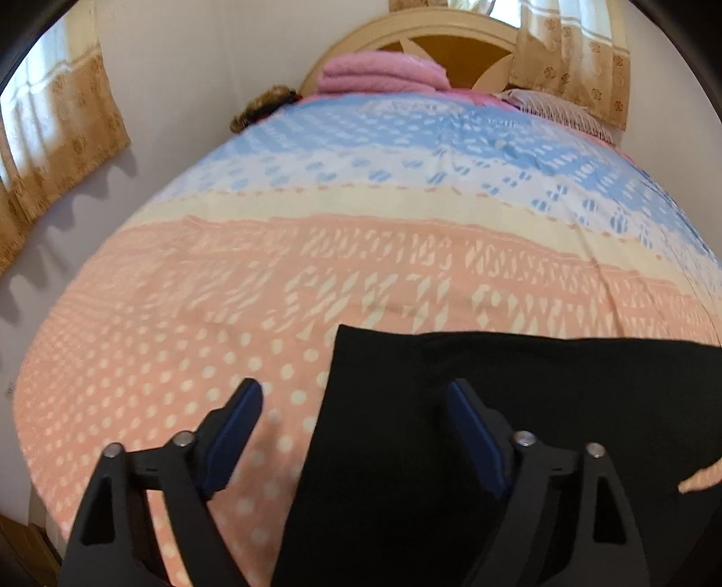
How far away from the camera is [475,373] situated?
0.497 ft

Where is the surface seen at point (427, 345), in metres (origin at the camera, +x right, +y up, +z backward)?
(0.047, -0.023, -0.167)

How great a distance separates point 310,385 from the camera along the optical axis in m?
0.162

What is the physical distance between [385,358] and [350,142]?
41.7 cm

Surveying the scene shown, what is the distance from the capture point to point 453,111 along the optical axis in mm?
625

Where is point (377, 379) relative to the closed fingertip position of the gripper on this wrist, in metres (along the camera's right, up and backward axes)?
(0.015, -0.006, -0.024)

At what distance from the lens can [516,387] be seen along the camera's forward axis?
14.0 centimetres

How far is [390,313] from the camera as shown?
0.192 metres

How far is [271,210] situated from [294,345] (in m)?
0.190

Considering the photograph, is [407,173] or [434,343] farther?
[407,173]

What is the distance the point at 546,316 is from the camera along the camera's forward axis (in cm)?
17.9

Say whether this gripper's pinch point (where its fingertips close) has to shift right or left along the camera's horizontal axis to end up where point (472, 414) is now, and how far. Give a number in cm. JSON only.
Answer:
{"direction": "right", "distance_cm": 4.3}

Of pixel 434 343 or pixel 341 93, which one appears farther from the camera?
pixel 341 93

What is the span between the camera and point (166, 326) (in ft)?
0.649

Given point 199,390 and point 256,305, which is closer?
point 199,390

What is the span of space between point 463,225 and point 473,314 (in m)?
0.106

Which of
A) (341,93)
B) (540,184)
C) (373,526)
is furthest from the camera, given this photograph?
(341,93)

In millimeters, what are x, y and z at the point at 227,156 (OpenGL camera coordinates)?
(-261, 318, -475)

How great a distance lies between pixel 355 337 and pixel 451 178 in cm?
25.7

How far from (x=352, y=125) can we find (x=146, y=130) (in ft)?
3.906

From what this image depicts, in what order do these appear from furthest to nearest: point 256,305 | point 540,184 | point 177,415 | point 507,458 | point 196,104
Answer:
point 196,104
point 540,184
point 256,305
point 177,415
point 507,458

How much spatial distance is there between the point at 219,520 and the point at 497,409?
0.170 metres

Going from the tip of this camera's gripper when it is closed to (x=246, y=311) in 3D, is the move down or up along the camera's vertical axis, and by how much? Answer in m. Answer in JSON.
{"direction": "up", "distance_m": 0.033}

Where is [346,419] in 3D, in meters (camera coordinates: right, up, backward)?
(-0.003, -0.059, -0.139)

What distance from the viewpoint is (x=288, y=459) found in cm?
13.2

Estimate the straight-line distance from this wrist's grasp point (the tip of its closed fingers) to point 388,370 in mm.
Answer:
35

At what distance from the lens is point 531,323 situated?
17.7cm
